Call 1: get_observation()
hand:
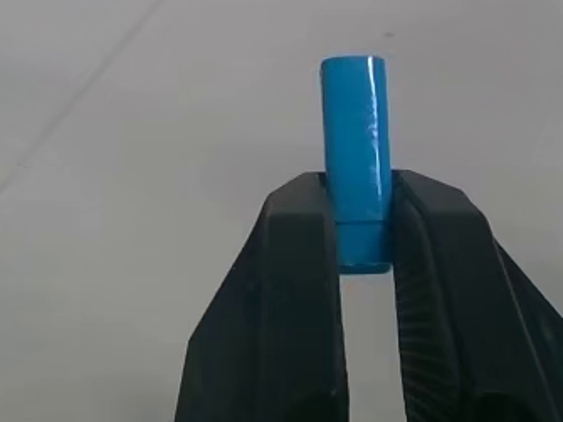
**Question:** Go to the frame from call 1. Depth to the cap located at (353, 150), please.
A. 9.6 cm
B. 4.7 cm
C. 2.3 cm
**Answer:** A. 9.6 cm

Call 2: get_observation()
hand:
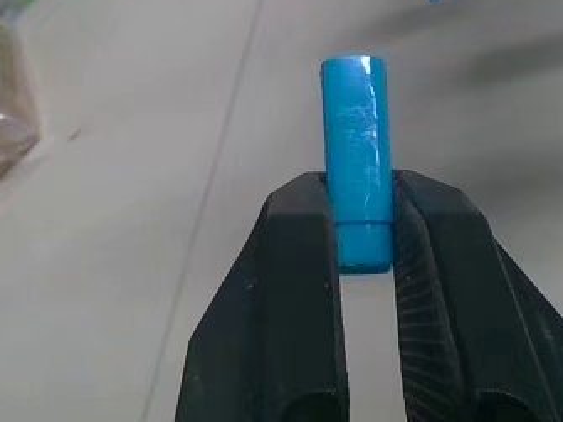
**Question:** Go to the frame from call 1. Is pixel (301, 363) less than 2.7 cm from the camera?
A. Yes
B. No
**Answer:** B. No

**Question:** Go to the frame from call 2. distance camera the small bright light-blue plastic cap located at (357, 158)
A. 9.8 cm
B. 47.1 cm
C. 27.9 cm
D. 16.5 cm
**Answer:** A. 9.8 cm

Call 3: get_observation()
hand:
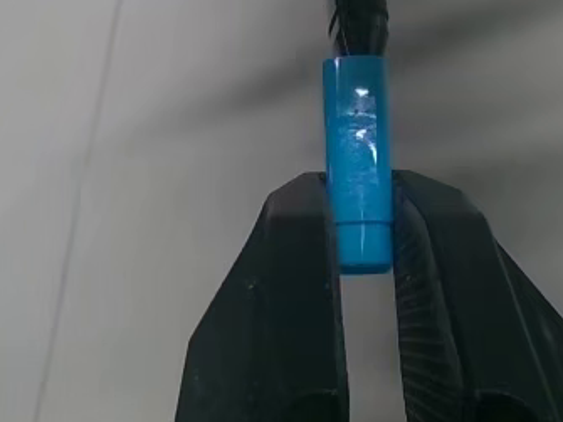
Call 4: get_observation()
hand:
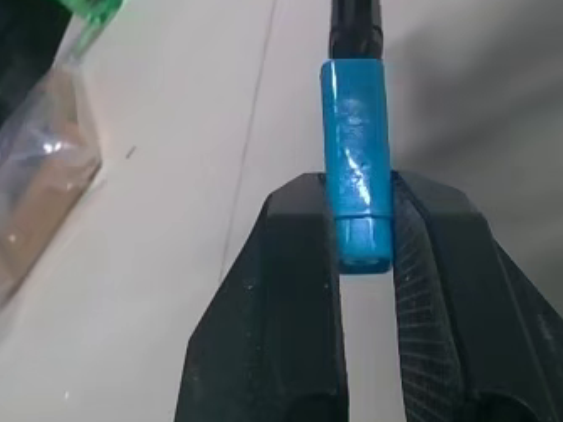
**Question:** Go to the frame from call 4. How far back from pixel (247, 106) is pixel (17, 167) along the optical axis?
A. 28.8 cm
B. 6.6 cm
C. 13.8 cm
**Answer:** C. 13.8 cm

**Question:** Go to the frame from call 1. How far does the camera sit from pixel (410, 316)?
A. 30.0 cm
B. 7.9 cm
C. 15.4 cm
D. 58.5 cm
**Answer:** B. 7.9 cm

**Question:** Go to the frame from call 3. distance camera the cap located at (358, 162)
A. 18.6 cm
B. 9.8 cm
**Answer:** B. 9.8 cm

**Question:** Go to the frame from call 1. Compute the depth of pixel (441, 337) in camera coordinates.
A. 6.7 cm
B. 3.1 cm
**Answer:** A. 6.7 cm

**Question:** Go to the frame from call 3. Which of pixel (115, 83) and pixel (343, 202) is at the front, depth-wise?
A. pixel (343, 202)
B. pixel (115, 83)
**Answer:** A. pixel (343, 202)

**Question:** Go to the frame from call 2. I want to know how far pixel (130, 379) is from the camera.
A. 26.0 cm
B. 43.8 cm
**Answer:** A. 26.0 cm

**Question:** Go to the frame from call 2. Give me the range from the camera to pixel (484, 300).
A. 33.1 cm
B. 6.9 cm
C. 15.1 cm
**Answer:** B. 6.9 cm

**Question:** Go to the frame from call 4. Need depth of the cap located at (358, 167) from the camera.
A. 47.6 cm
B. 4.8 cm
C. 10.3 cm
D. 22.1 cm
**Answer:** C. 10.3 cm

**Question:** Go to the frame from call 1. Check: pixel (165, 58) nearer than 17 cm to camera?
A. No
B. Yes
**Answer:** A. No

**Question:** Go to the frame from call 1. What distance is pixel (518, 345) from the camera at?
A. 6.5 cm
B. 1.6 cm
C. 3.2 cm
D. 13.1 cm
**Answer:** A. 6.5 cm

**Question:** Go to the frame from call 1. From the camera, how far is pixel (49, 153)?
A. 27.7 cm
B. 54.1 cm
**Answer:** A. 27.7 cm

